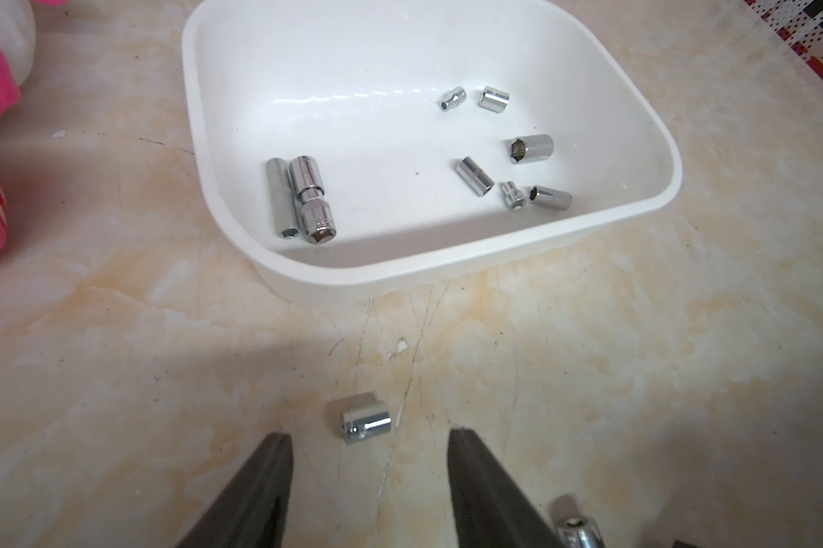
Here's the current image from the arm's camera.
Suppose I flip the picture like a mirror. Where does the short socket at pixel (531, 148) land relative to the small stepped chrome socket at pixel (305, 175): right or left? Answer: Left.
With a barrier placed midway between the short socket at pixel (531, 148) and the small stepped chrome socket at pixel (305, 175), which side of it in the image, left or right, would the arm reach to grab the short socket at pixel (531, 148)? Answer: Right.
